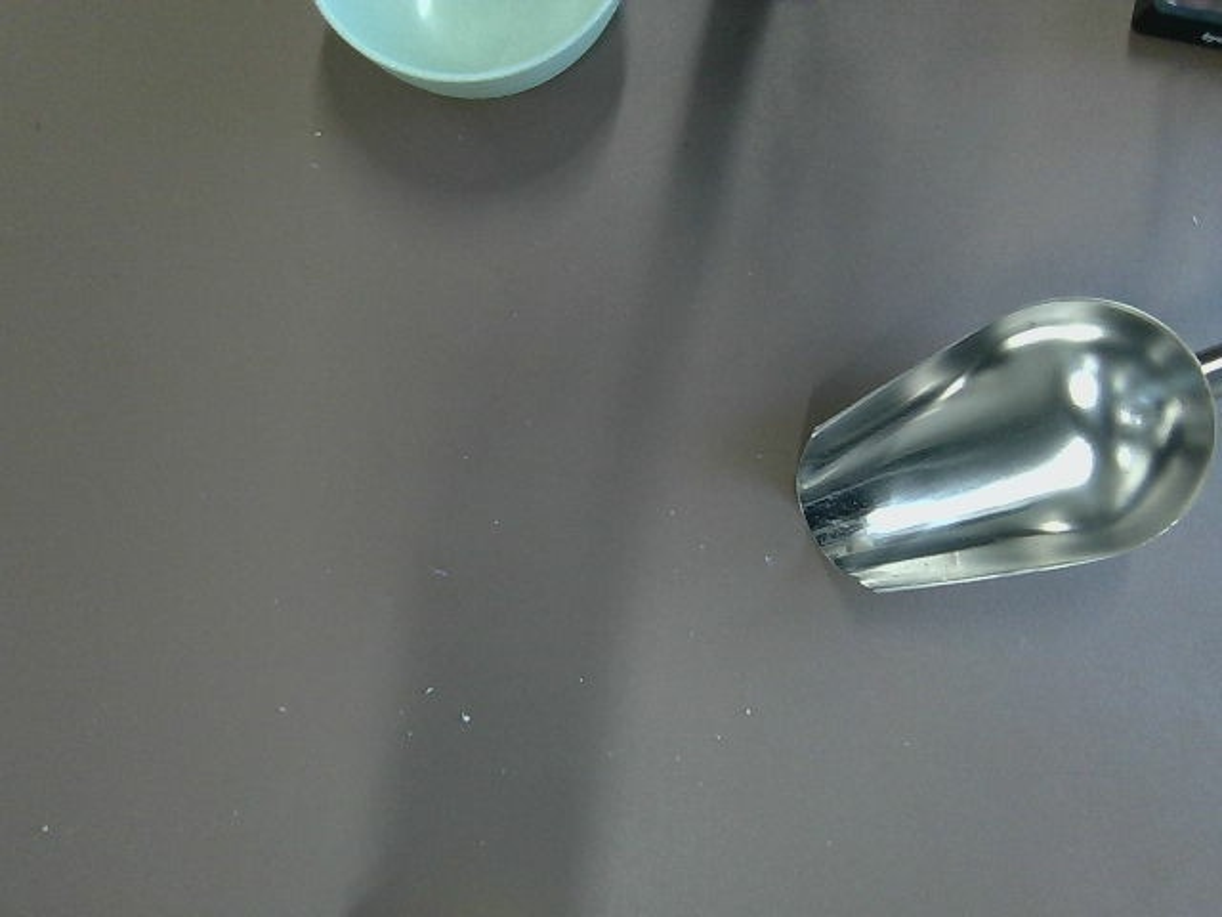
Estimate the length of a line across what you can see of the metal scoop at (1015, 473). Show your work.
Real size ≈ 9.4 cm
Edge pixels: (994, 321), (1030, 571)
Size in the image = sqrt((1030 - 994)^2 + (571 - 321)^2) = 253 px
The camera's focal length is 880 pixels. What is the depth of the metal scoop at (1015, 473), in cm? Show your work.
Depth = focal length * real size / size in the image = 880 * 9.4 / 253 = 32.7 cm
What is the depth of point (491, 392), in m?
0.377
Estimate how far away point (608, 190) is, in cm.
37.8
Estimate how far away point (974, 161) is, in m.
0.367
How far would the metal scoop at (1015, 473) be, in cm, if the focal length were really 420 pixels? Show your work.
Depth = focal length * real size / size in the image = 420 * 9.4 / 253 = 15.6 cm
